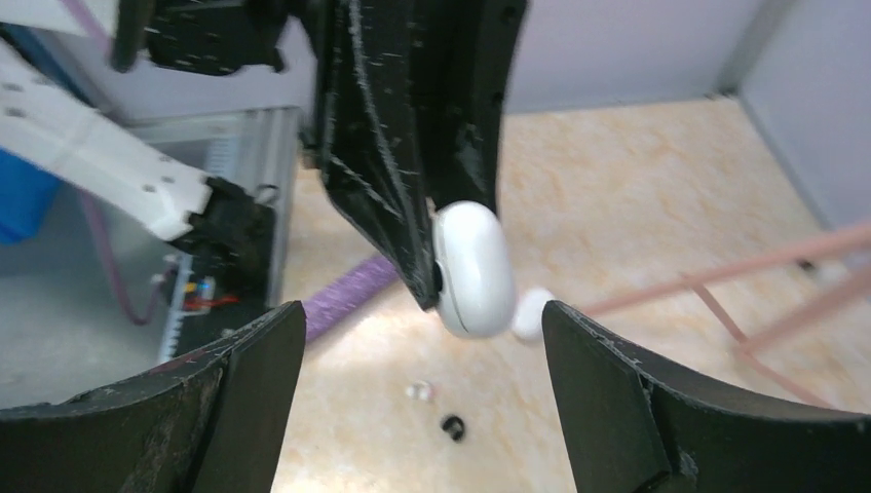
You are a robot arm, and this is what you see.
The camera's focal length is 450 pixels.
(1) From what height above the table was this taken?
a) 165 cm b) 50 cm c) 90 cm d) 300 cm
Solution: b)
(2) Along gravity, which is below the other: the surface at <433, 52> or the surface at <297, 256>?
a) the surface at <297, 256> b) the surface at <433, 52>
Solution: a)
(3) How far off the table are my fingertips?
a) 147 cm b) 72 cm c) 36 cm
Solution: c)
